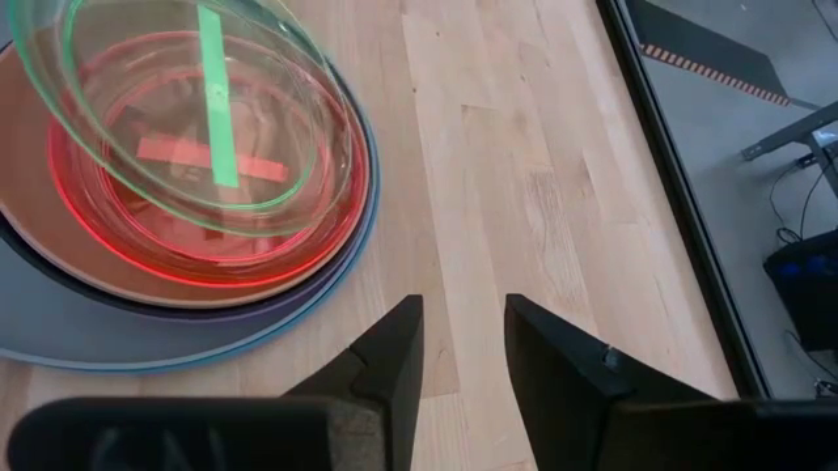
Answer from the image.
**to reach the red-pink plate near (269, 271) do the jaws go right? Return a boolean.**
False

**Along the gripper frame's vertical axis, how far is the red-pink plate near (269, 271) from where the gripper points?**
0.042 m down.

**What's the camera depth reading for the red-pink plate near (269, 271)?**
About 0.230 m.

